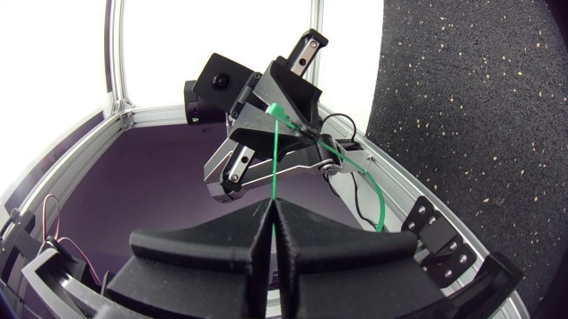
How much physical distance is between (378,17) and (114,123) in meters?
0.86

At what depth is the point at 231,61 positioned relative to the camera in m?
0.17

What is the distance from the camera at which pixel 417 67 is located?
283 mm

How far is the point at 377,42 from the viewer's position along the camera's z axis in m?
0.38

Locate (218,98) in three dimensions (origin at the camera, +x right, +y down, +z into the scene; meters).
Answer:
(-0.060, -0.057, 0.176)

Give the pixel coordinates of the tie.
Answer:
(277, 112)

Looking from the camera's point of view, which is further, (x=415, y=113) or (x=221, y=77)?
(x=415, y=113)

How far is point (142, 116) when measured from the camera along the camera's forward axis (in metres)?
0.62

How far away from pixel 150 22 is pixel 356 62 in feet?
2.33

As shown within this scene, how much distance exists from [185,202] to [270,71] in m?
1.64

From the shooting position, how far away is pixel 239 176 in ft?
0.60

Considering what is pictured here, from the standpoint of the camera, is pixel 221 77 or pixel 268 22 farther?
pixel 268 22

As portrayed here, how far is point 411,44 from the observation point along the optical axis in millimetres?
280

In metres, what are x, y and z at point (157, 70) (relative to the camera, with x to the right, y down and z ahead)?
(-0.461, -0.321, 0.588)

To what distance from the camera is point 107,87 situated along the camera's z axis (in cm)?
48.7

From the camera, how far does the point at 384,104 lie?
393 millimetres

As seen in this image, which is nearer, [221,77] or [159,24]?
[221,77]

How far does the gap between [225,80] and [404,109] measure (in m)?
0.33
